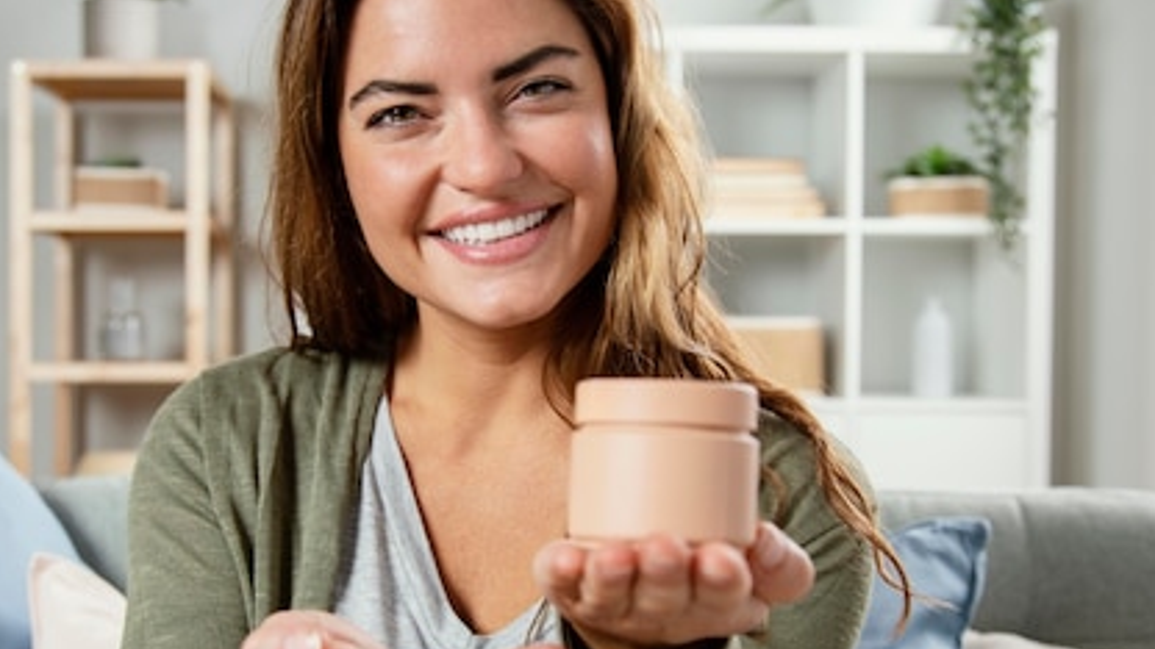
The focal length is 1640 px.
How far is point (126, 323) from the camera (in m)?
3.926
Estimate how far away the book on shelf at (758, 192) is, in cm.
380.7
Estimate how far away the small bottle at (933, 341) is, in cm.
388.9
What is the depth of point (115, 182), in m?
3.846
